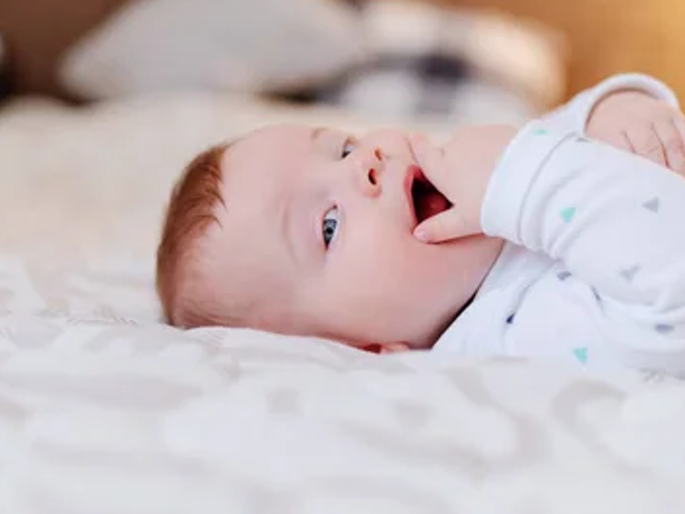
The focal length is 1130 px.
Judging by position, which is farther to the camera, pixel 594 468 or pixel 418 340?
pixel 418 340

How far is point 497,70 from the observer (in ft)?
8.04

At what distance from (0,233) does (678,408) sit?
109 cm

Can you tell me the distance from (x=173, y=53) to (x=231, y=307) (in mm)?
1655

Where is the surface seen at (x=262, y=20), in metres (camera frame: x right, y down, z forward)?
(-0.18, -0.52, 2.51)

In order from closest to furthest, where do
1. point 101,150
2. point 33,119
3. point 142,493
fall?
1. point 142,493
2. point 101,150
3. point 33,119

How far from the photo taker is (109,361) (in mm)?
729

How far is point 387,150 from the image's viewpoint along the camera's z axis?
101cm

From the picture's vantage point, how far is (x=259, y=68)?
2.50m

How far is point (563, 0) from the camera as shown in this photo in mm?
2695

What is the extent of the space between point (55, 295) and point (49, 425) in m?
0.47

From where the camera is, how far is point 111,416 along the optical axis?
25.8 inches

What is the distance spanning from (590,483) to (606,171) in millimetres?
318

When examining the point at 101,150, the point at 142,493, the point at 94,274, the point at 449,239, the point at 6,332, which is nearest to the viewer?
the point at 142,493

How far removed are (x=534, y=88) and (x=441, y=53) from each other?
0.71ft

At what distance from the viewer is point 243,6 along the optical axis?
2.53 metres

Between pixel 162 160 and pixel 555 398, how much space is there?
4.50 feet

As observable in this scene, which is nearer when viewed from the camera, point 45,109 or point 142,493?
point 142,493

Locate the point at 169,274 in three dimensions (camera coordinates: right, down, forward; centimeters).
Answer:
(-16, 2, 103)

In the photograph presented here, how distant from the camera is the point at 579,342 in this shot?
874 millimetres

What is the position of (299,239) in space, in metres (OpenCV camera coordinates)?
(-0.04, -0.01, 0.98)

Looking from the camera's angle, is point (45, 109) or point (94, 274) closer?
point (94, 274)

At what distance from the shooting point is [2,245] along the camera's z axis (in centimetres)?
146
